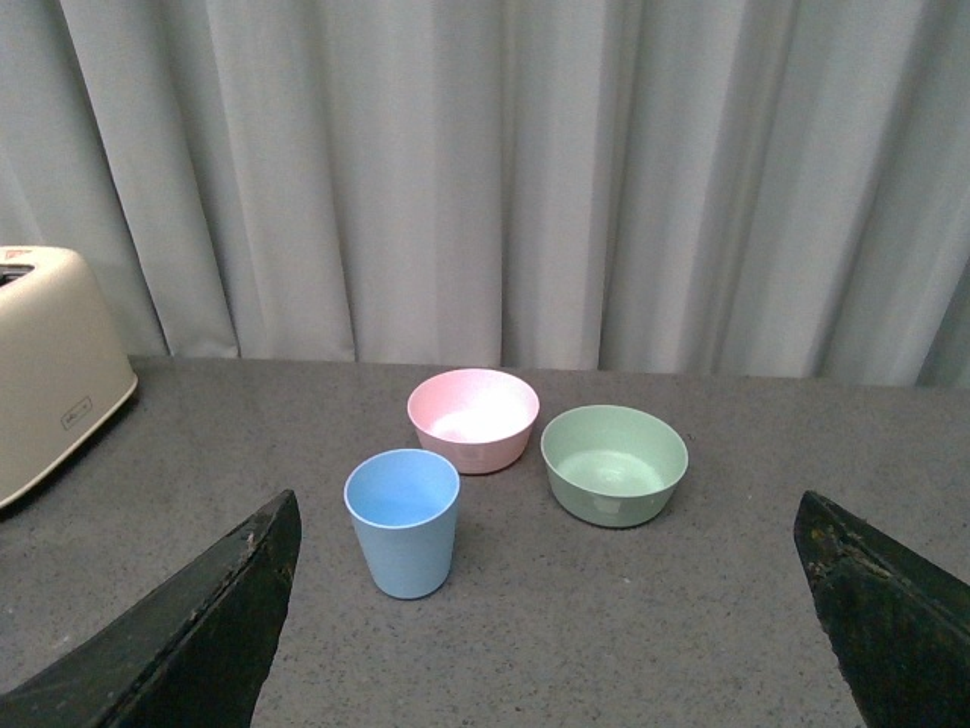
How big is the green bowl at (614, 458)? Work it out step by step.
Actual size ~ 11.5 cm
Edge pixels: (547, 466), (685, 466)
Size in pixels = 685 - 547 = 138 px
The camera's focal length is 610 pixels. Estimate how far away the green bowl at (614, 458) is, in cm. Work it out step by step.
Depth = focal length * actual size / size in pixels = 610 * 11.5 / 138 = 50.8 cm
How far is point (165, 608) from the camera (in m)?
0.071
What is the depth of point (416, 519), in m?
0.458
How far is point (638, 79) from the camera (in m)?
0.579
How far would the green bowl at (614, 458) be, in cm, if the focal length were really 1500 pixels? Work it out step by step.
Depth = focal length * actual size / size in pixels = 1500 * 11.5 / 138 = 125.0 cm
